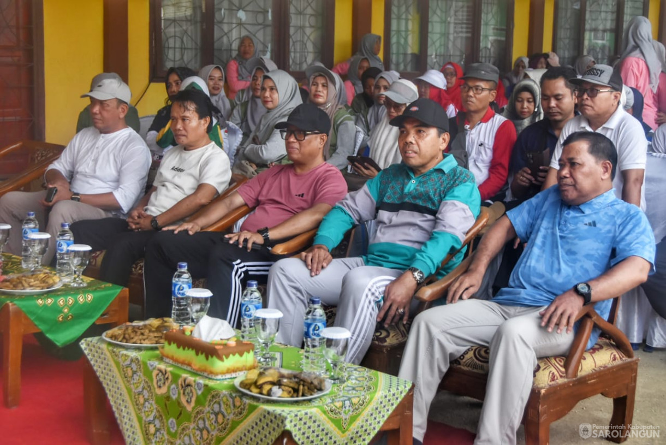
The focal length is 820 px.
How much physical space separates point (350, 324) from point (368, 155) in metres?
2.26

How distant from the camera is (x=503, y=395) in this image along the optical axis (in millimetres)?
2777

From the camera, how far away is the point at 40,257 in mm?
3814

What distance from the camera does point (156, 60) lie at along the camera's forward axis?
26.5ft

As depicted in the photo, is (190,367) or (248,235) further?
(248,235)

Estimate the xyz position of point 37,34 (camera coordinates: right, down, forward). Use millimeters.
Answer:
(-2684, -1713, 7449)

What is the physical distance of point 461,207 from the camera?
3426mm

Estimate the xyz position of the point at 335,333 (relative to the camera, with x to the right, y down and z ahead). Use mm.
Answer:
(7, 336, 2486)

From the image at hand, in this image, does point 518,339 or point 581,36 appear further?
point 581,36

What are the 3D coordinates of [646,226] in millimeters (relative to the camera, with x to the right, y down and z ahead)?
(1154, 14, 3012)

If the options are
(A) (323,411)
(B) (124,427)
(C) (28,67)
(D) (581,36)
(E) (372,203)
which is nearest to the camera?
(A) (323,411)

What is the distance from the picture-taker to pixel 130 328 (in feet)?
9.46

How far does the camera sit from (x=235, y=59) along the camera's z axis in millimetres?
8461

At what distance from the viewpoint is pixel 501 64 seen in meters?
10.3

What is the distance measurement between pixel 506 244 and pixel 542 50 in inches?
282

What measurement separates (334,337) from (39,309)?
4.84 feet

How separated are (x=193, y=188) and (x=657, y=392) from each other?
2600 mm

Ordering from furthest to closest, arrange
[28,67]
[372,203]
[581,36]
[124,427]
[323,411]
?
[581,36], [28,67], [372,203], [124,427], [323,411]

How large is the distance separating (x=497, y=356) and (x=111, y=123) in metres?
3.12

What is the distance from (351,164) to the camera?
4836 millimetres

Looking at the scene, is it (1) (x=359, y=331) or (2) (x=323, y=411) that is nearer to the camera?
(2) (x=323, y=411)

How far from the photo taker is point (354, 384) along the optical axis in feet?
7.95

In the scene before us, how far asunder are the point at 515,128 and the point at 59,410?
288cm
